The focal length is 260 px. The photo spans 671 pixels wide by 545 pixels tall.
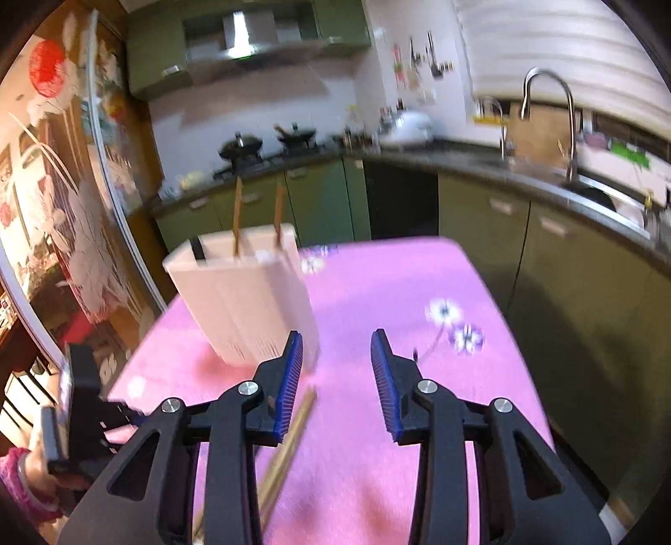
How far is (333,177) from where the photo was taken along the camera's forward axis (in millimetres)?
1623

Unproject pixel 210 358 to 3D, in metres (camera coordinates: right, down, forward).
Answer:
(-0.173, 0.115, 0.323)

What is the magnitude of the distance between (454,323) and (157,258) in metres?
1.58

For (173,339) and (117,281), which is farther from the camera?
(117,281)

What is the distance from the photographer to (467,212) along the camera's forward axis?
2.593 ft

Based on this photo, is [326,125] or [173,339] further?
[326,125]

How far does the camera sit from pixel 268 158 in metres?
1.70

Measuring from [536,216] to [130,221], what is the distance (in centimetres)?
170.6

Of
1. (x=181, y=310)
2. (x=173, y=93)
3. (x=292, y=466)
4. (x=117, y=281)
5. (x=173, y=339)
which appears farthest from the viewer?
(x=173, y=93)

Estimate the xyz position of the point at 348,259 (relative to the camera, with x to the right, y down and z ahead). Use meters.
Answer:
(0.028, -0.033, 0.491)

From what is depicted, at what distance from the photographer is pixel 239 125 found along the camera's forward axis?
1.68 metres

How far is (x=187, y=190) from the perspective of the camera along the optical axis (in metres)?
1.43

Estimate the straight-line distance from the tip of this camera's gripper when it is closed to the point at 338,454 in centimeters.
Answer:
14.4

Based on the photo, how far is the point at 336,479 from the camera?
176 mm

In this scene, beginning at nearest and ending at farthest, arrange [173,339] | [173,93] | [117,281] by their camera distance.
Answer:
[173,339], [117,281], [173,93]

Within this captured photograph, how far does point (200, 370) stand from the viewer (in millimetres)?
305

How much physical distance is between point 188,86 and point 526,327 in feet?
8.17

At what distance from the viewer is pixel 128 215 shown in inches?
39.90

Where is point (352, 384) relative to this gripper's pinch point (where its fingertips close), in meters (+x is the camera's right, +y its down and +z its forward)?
(0.019, 0.081, 0.136)

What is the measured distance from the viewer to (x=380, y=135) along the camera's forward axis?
1299 mm

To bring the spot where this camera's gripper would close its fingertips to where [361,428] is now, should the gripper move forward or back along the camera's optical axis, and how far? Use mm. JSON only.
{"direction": "forward", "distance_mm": 88}

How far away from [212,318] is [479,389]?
0.978 ft

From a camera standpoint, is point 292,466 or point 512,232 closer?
point 292,466

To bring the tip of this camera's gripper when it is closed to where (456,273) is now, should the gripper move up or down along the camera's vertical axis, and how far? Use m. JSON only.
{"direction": "up", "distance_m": 0.042}

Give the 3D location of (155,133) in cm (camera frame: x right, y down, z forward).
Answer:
(-139.3, -112.4, 142.7)

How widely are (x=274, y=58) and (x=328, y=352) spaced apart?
6.324 feet

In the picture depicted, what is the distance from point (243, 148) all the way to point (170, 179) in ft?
1.88
